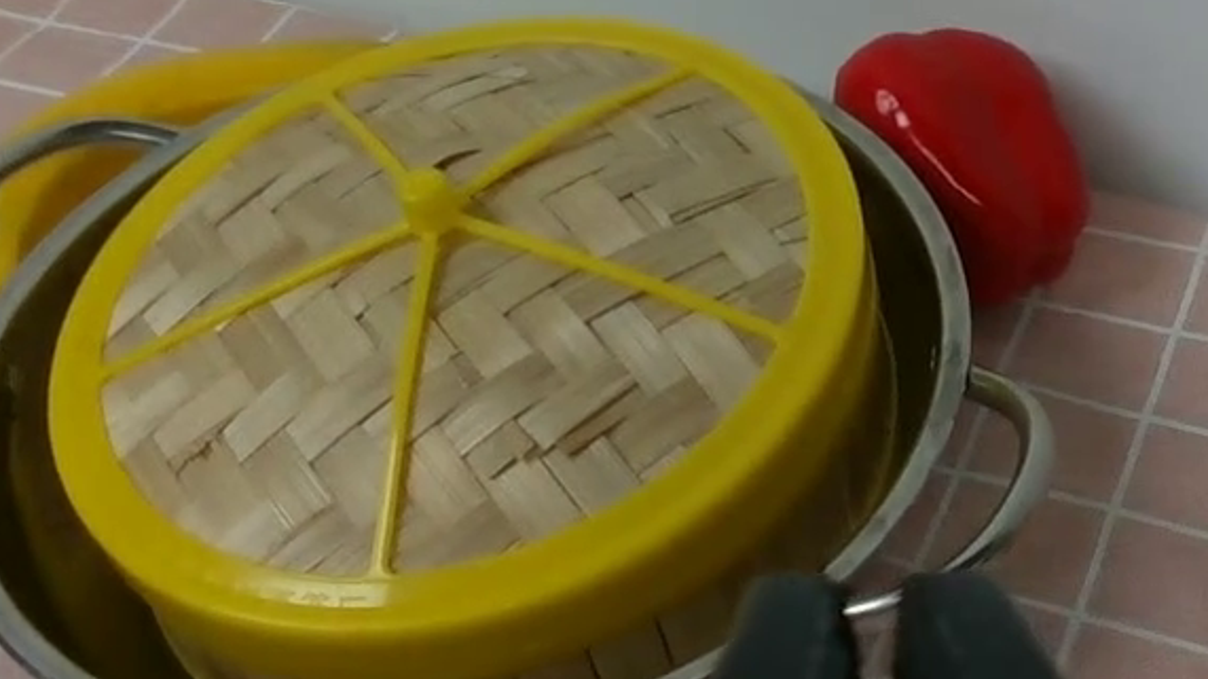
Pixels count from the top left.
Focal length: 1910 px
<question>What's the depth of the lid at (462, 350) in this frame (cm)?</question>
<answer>48 centimetres</answer>
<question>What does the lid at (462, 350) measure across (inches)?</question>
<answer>9 inches</answer>
